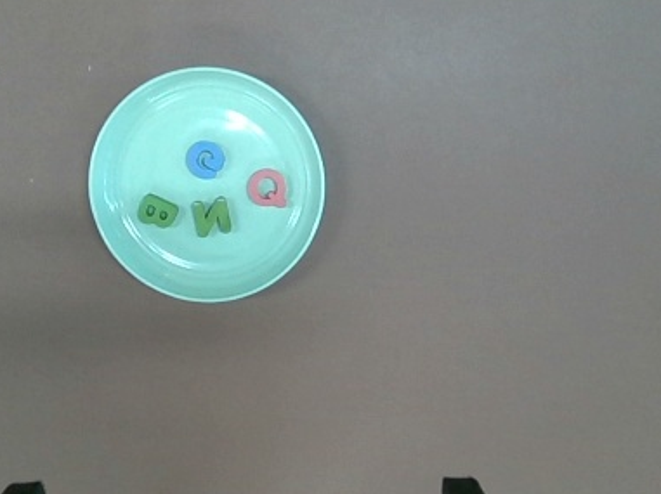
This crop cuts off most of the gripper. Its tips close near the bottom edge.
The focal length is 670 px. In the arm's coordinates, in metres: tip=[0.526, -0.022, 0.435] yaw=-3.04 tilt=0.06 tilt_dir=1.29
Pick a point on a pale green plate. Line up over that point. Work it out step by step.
Pale green plate: pixel (205, 175)
Where the gripper would land: (283, 229)
Error right in the image ~ -0.067 m
Error up in the image ~ 0.047 m
Image right, in the arm's axes = (cos(yaw), sin(yaw)) = (cos(-3.04), sin(-3.04)) = (-0.995, -0.101)
Image up, in the arm's axes = (-sin(yaw), cos(yaw)) = (0.101, -0.995)
Move = error right * image right + error up * image up = -0.067 * (-0.995, -0.101) + 0.047 * (0.101, -0.995) = (0.071, -0.040) m
Goal = tip + move = (0.526, -0.022) + (0.071, -0.040) = (0.597, -0.062) m
Distance to move = sqrt(0.071**2 + (-0.040)**2) = 0.081 m
Lined up before the move (within 0.02 m)? 0.081 >= 0.02, so no
